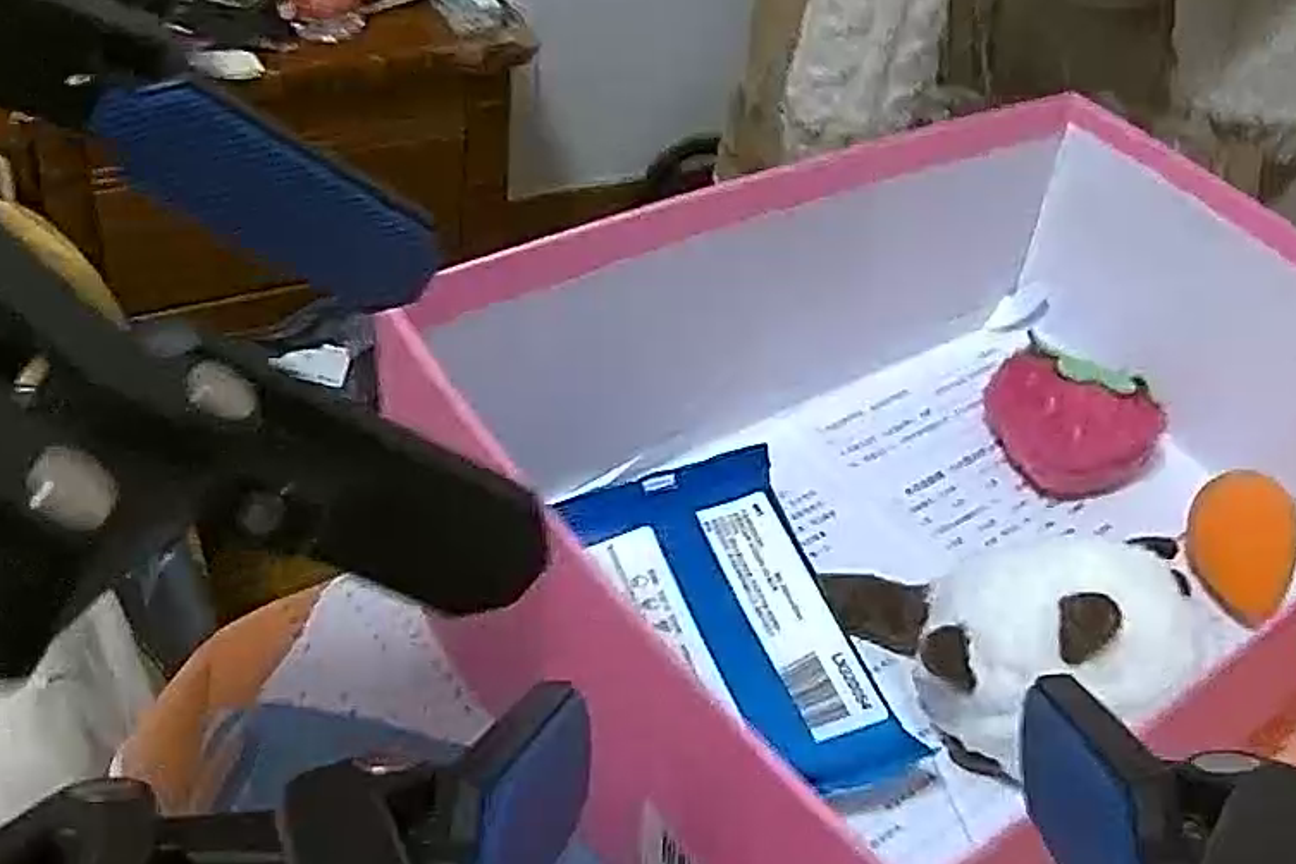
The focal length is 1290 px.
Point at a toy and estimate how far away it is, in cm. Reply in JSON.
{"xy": [1073, 420], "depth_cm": 43.9}
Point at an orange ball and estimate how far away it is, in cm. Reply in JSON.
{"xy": [1245, 522], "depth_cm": 41.3}
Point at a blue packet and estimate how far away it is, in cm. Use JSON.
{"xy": [699, 546], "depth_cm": 37.6}
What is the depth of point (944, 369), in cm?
49.9
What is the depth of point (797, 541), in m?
0.379
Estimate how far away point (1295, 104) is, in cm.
119.7
